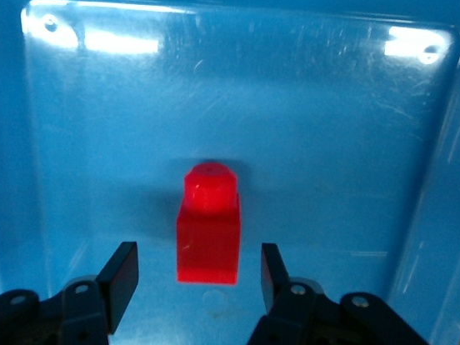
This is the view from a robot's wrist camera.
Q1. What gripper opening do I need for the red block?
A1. 3.0 centimetres

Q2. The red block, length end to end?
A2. 6.0 centimetres

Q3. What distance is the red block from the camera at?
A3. 15.6 centimetres

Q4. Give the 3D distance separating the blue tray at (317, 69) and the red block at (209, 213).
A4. 8.8 centimetres

